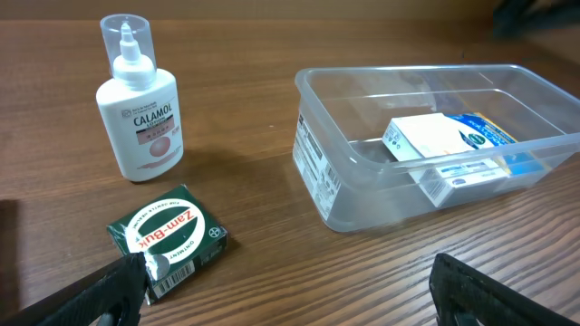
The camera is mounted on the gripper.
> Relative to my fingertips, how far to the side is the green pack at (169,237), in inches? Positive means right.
-3.4
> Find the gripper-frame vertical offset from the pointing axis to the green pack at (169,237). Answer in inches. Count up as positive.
-2.7
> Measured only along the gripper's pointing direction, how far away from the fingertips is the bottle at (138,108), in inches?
5.7
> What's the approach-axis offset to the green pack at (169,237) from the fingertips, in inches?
3.7
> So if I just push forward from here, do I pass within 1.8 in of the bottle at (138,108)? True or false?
False.
